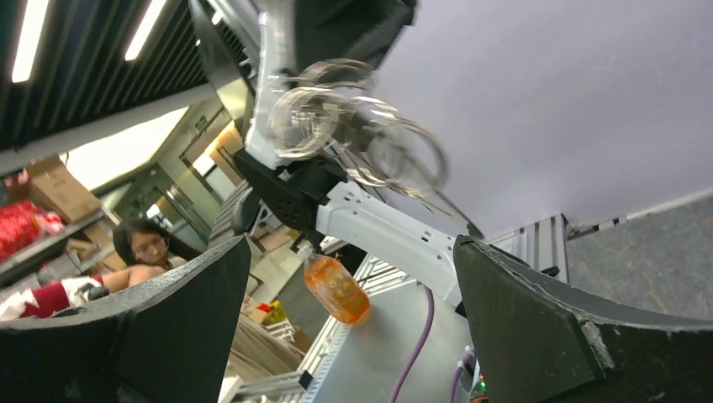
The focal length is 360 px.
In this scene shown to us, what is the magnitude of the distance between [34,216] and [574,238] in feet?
11.922

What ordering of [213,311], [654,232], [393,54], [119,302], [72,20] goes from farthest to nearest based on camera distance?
[72,20] → [393,54] → [654,232] → [213,311] → [119,302]

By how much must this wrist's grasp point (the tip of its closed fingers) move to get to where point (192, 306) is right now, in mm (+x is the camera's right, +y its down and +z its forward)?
(-43, 12, -51)

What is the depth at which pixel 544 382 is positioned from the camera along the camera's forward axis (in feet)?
0.267

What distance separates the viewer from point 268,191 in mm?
444

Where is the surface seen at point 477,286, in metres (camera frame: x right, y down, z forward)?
(0.042, 0.029, 0.124)

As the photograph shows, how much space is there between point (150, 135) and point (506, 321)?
5178 mm

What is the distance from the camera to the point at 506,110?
0.614m

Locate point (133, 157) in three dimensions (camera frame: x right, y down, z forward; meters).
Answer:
(-2.780, -0.570, 4.532)

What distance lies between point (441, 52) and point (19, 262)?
10.959 feet

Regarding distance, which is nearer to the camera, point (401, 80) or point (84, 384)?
point (84, 384)

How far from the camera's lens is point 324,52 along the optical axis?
0.164 m

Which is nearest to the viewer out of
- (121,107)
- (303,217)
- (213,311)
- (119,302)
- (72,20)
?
(119,302)

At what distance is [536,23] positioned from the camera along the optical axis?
538 mm

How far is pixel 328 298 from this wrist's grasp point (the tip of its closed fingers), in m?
0.679

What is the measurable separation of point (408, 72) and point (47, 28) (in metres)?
2.924

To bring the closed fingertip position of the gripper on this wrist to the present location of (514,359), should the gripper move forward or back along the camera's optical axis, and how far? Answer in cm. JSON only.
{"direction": "back", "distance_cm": 5.3}

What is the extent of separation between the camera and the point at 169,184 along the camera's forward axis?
507.1 cm

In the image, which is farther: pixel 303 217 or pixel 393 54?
pixel 393 54

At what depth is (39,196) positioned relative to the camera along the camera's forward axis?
2.905 metres

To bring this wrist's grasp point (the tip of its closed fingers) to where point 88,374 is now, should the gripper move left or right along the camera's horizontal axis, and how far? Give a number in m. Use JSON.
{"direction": "left", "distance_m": 0.043}

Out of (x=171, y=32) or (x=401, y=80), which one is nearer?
(x=401, y=80)

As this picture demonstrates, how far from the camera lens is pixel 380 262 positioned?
1024mm

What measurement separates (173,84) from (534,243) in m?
4.654

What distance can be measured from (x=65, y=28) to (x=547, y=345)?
134.34 inches

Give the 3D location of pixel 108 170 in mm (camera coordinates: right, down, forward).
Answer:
(-2917, -388, 4263)

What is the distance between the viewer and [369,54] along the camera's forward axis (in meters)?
0.180
